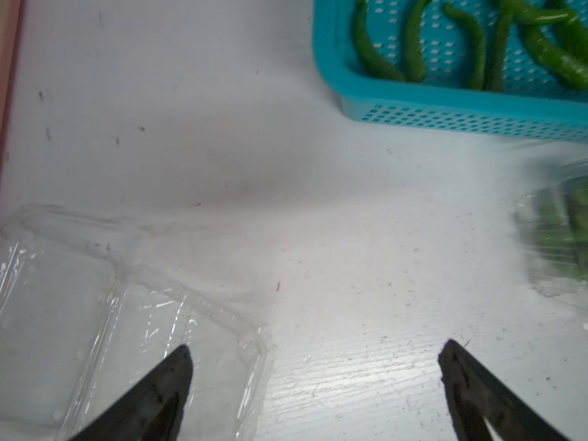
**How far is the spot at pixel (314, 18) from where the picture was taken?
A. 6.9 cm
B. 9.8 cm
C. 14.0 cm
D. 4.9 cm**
C

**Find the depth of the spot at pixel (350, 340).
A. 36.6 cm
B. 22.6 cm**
B

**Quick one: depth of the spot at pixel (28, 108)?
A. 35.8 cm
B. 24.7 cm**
B

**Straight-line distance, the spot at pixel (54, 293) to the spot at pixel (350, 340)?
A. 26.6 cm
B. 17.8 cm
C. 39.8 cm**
A

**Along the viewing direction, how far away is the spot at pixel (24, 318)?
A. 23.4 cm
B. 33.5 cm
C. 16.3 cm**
A

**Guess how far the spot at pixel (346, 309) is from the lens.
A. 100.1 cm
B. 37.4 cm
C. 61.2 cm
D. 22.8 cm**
D

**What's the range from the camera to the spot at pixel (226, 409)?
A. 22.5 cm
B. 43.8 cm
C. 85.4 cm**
A

